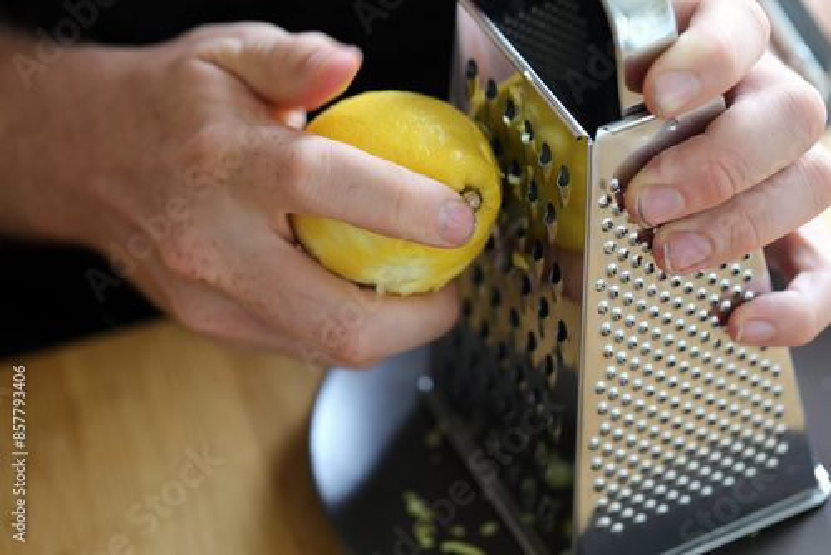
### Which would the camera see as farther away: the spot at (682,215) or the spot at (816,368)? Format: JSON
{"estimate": "spot at (816,368)"}

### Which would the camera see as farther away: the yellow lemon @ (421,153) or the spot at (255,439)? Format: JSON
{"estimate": "spot at (255,439)"}

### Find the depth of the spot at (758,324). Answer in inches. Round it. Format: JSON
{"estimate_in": 17}

